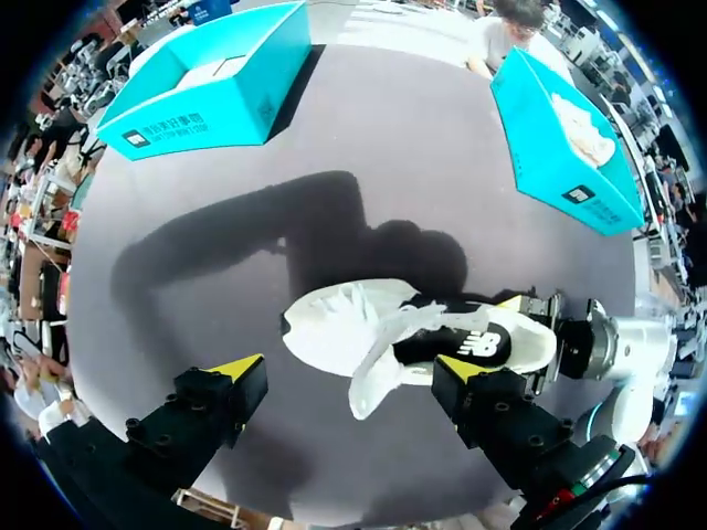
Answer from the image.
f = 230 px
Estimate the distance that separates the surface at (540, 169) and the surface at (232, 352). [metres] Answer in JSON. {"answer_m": 0.505}
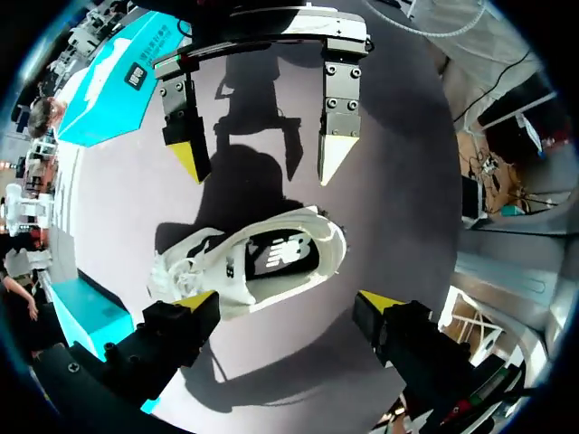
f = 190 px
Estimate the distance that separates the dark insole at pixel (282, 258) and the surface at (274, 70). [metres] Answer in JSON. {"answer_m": 0.310}
